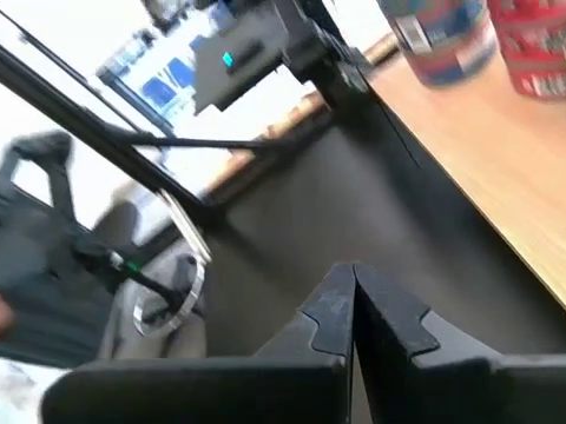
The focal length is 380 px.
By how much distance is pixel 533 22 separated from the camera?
22.8 cm

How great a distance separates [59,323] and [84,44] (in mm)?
1986

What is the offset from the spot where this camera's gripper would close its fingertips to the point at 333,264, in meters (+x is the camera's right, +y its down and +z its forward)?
(0.049, 0.053, 0.411)

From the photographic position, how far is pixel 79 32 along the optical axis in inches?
112.93

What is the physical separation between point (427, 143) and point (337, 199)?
0.264 m

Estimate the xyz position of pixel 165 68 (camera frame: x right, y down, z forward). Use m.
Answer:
(-0.983, -1.213, 3.332)

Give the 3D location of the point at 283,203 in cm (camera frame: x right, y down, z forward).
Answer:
(0.3, -1.6, 67.3)

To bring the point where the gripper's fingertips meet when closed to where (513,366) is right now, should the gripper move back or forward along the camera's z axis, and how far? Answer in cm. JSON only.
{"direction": "back", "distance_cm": 7.5}

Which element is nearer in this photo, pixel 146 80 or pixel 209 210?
pixel 209 210

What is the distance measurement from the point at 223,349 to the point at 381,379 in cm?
52.1

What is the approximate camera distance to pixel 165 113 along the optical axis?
3555 mm

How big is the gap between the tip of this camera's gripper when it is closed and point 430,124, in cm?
28.1

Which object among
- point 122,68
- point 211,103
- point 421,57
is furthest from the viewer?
point 122,68

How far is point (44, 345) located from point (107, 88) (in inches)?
79.88

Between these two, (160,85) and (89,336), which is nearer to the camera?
(89,336)

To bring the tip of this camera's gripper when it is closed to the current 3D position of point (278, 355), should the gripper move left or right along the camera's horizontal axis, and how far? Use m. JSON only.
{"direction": "left", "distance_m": 0.021}

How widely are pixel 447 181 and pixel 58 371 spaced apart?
243.0 centimetres

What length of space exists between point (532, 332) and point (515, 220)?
0.483 ft

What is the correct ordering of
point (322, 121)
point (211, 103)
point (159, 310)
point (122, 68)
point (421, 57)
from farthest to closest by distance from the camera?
point (122, 68)
point (159, 310)
point (211, 103)
point (322, 121)
point (421, 57)

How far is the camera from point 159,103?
137.25 inches

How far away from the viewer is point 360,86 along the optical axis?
27.44 inches

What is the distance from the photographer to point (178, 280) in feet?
6.770

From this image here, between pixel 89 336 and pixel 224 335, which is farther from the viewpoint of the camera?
pixel 89 336

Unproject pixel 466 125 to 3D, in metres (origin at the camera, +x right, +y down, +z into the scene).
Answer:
(0.158, -0.075, 0.316)

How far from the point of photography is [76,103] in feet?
1.981

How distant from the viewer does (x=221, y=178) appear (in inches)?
32.49

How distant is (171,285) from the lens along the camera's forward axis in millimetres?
2064
